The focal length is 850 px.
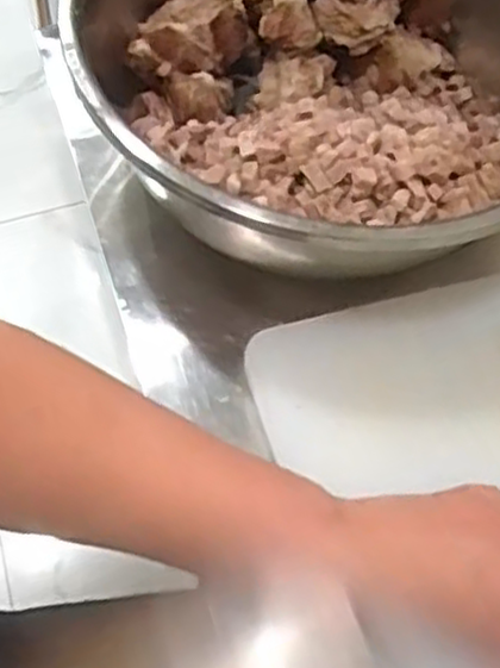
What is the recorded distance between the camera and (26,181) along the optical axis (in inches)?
65.67

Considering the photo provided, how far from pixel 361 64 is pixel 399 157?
0.565 feet

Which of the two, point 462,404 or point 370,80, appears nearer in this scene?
point 462,404

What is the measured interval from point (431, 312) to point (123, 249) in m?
0.21

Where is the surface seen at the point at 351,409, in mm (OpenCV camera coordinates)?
(61, 43, 543)

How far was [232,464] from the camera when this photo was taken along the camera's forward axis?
1.356 ft

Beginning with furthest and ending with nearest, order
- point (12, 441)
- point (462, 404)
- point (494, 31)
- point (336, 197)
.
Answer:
point (494, 31) > point (462, 404) > point (336, 197) > point (12, 441)

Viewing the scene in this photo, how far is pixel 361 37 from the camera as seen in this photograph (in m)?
0.61

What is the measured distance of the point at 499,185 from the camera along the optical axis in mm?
497

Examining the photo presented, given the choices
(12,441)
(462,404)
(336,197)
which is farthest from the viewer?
(462,404)

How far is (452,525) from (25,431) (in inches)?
7.87

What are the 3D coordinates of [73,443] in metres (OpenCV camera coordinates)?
(-0.079, 0.048, 0.388)

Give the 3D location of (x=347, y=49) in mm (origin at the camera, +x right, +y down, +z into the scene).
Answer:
(72, -210, 612)

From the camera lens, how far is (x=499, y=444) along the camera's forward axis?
1.747ft

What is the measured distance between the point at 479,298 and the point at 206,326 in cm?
17.9

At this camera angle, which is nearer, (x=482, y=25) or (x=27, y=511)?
(x=27, y=511)

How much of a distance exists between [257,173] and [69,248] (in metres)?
1.06

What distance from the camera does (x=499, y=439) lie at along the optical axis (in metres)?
0.53

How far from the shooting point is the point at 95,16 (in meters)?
0.65

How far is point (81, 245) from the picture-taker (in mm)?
1498

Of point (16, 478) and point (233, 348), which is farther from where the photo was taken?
point (233, 348)

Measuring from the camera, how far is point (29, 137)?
1.67 metres

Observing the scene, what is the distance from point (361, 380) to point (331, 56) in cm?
24.1
